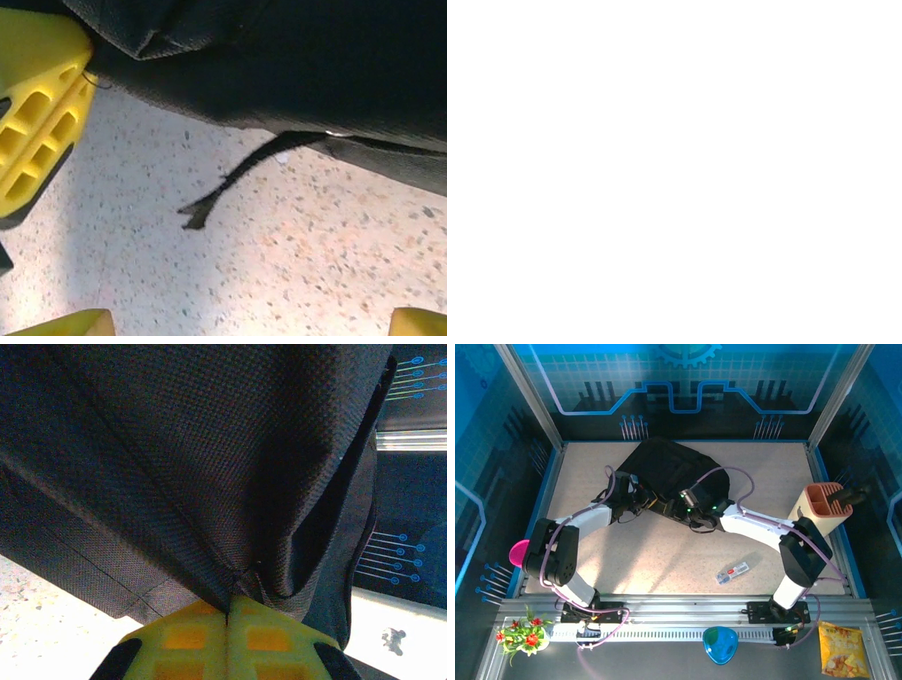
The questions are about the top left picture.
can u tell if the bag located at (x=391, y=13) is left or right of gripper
right
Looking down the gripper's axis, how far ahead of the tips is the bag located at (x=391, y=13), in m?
~0.047 m
